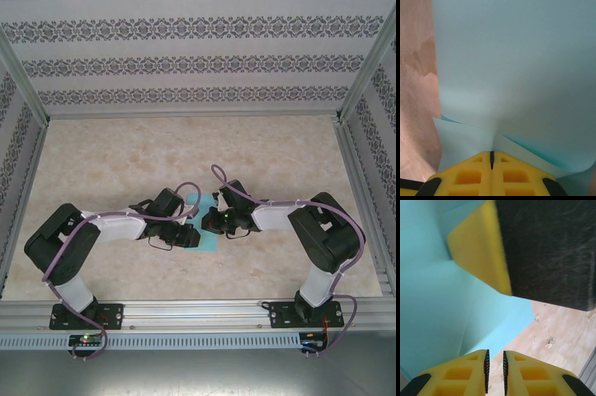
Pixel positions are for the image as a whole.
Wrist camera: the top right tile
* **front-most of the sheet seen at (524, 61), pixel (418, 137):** the sheet seen at (524, 61)
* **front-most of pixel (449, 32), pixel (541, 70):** pixel (541, 70)
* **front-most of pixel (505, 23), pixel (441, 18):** pixel (505, 23)
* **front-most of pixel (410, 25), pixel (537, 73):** pixel (537, 73)
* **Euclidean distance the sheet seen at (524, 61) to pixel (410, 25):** 110 mm
